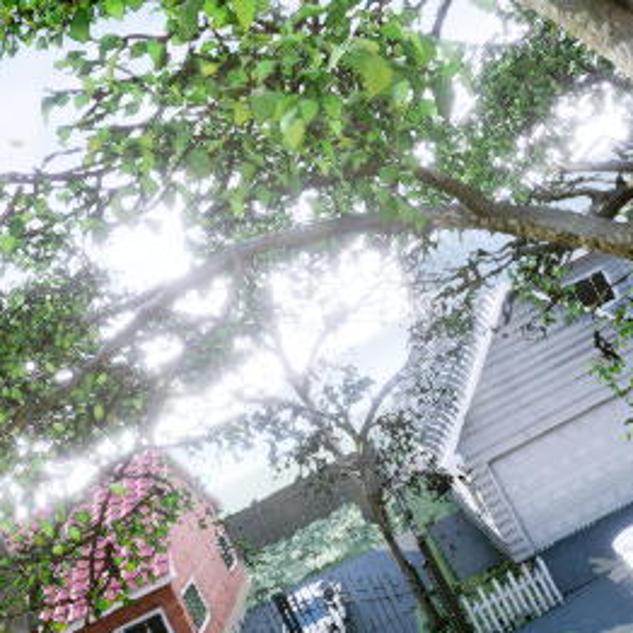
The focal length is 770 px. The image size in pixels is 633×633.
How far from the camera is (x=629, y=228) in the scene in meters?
5.77

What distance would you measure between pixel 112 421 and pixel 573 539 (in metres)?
15.6

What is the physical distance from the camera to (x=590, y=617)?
54.1 feet

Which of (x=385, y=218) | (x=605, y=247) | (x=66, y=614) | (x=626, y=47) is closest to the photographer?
(x=385, y=218)

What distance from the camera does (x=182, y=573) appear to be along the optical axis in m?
25.0

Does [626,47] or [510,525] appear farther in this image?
[510,525]

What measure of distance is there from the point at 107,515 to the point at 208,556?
456cm

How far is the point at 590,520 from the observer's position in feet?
64.9

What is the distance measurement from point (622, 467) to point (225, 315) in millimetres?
15304

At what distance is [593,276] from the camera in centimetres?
2806

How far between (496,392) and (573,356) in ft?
7.16

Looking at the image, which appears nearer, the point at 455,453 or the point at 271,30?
the point at 271,30

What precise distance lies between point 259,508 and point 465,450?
901 inches

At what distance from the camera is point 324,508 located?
4068 centimetres

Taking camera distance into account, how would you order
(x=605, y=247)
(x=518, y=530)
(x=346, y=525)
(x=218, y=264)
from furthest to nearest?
(x=346, y=525)
(x=518, y=530)
(x=218, y=264)
(x=605, y=247)

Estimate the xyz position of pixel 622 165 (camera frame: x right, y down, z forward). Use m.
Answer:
(2.78, -1.40, 7.01)

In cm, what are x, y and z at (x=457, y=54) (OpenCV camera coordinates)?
(53, -99, 283)

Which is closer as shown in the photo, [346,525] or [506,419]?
[506,419]

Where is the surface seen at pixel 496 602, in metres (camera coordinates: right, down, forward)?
(3.96, 6.24, 17.81)

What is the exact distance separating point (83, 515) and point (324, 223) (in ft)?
10.8

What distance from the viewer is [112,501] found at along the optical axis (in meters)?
26.7

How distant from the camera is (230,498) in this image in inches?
3087

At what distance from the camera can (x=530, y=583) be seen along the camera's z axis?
17835 millimetres
